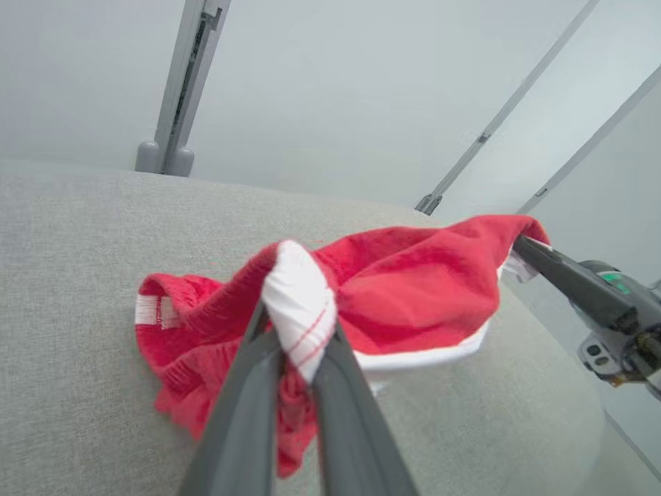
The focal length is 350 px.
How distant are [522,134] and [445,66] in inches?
21.65

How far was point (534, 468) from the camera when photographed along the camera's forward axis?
34.8cm

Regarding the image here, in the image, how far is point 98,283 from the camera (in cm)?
23.6

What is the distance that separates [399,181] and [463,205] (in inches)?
18.72

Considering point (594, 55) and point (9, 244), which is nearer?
point (9, 244)

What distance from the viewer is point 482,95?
1080 mm

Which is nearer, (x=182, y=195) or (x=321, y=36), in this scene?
(x=182, y=195)

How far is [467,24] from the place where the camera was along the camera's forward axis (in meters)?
0.843

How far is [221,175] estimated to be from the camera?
80.6cm

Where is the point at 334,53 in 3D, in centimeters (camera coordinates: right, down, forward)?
(0.7, -40.8, 72.1)

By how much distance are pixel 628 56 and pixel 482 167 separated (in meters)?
0.531

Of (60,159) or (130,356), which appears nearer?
(130,356)

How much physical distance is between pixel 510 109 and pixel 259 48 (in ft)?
3.016

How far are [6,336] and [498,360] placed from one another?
47.5cm

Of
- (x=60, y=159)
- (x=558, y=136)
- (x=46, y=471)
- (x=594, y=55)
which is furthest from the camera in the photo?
(x=558, y=136)

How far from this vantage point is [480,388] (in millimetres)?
385

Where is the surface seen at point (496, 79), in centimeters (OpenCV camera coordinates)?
(49.3, -50.4, 106.0)

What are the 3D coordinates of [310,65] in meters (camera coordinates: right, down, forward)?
(-0.042, -0.380, 0.713)

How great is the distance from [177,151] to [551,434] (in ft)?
2.475

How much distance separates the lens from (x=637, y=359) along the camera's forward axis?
0.228 metres

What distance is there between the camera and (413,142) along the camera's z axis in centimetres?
108.4

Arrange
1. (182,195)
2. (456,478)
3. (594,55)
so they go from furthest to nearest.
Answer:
(594,55)
(182,195)
(456,478)

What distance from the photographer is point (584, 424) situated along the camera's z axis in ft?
1.508
